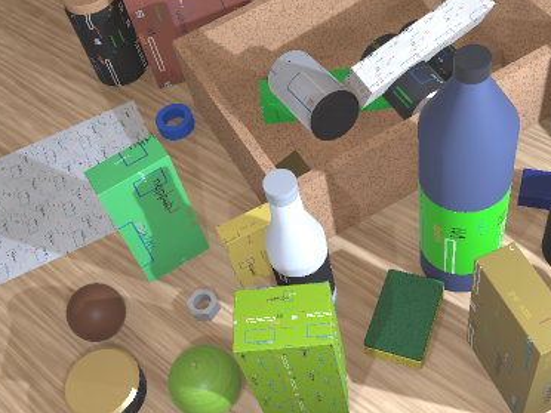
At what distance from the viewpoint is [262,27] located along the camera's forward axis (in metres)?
1.01

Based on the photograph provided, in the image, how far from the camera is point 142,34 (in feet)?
3.33

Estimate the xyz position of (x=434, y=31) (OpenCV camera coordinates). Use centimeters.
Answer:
(18.9, -20.7, 89.7)

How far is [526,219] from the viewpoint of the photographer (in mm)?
870

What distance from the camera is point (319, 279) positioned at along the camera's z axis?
758mm

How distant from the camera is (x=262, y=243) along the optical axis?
2.728 ft

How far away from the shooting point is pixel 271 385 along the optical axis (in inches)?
27.76

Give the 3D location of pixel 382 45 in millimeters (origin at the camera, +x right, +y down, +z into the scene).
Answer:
(125, -188, 882)

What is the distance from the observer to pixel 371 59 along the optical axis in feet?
2.87

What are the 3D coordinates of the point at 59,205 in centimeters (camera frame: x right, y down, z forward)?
(-28.6, -0.2, 99.9)

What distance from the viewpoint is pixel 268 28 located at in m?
1.02

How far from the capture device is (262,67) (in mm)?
1059

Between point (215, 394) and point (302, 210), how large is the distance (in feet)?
0.68
